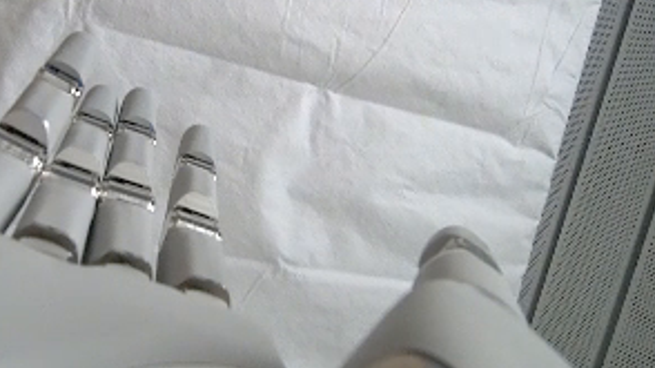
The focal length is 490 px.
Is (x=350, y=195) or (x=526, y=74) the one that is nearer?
(x=350, y=195)

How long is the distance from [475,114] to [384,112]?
139 millimetres

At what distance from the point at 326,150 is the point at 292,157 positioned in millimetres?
48

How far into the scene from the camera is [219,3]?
1.795 ft

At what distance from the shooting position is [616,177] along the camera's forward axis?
1361 mm

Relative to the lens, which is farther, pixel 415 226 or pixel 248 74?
pixel 415 226

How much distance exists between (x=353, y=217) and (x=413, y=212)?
92mm

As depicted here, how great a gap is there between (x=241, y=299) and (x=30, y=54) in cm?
37.2

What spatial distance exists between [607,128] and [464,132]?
799mm

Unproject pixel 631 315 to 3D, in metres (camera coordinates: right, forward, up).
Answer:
(0.658, 1.324, -0.269)

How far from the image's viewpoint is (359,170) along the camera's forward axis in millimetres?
691

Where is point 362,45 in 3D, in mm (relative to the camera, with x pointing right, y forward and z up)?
(38, 644, 162)

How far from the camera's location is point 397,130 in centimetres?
70.5

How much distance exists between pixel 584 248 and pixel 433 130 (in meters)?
0.834

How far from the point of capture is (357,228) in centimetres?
70.7

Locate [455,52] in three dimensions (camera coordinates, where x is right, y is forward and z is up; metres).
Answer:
(0.162, 0.707, 0.163)

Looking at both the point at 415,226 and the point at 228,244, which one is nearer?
the point at 228,244

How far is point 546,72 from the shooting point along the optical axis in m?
0.774

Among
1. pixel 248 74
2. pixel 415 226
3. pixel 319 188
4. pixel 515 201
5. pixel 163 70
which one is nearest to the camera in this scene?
pixel 163 70

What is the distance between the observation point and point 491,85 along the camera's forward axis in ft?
2.434

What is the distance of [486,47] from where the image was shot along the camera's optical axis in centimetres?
72.6

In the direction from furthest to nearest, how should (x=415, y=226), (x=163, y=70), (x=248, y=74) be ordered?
(x=415, y=226)
(x=248, y=74)
(x=163, y=70)

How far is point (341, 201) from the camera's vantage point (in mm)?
688
